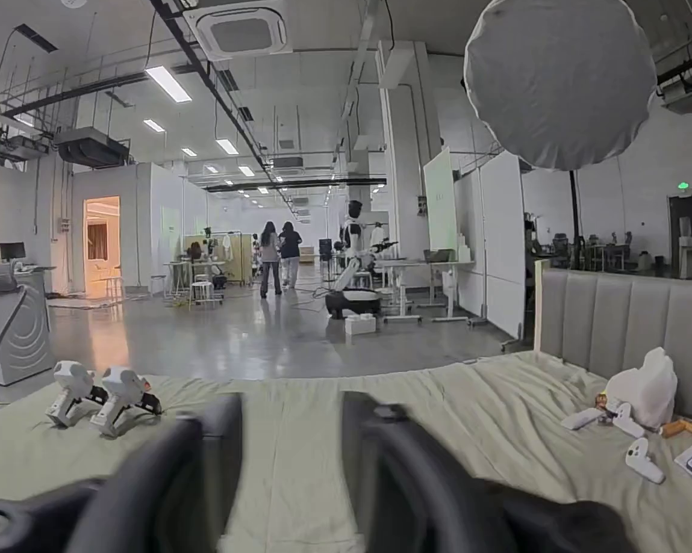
Looking through the camera, the surface at 157,296 is about 6.15 m away.
The range from the camera to the surface at 244,181 is 7.66 m.
The surface at 258,240 appears at a camera distance of 7.27 m.
The depth of the surface at 444,282 is 4.86 m.
The surface at 478,470 sits 0.64 m from the camera.
Relative to the camera, the surface at 129,326 sits at a depth of 3.95 m.
The distance between the lens and the surface at 230,546 is 0.43 m.
